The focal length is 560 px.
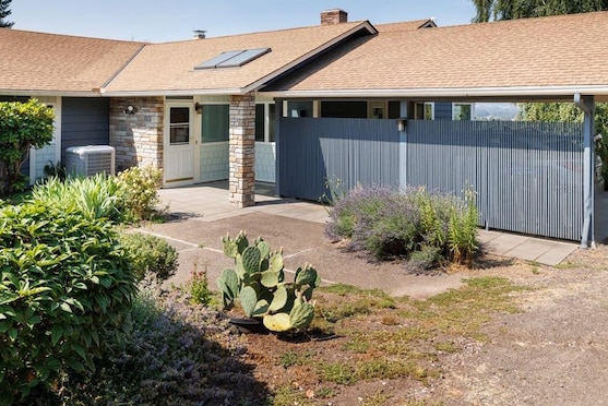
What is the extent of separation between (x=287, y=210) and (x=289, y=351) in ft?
25.9

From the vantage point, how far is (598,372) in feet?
15.6

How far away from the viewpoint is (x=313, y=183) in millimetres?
13669

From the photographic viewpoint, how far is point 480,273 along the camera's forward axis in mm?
8108

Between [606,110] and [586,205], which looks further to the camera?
[606,110]

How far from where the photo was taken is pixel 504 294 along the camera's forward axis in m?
7.12

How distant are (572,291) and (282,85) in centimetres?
832

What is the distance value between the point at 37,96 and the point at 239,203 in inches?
236

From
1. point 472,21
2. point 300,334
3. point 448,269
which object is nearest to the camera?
point 300,334

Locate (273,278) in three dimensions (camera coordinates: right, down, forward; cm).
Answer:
(-30, 74, 552)

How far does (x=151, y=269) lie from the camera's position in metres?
6.27

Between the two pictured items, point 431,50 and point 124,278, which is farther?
point 431,50

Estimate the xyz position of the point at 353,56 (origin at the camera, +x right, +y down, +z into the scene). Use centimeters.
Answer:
(124, -372, 1432)

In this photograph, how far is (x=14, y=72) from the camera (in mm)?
14391

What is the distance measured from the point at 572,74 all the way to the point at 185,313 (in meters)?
7.79

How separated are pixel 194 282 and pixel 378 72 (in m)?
7.87

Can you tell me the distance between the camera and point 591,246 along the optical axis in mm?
9563

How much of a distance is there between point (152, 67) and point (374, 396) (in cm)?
1463

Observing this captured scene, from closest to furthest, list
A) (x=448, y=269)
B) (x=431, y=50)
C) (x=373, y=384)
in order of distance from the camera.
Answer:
(x=373, y=384)
(x=448, y=269)
(x=431, y=50)

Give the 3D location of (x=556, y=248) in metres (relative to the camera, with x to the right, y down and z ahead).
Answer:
(4.26, 0.77, 9.52)

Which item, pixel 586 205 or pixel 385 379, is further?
pixel 586 205

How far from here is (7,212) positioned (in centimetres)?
344

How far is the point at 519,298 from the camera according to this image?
6.94 metres
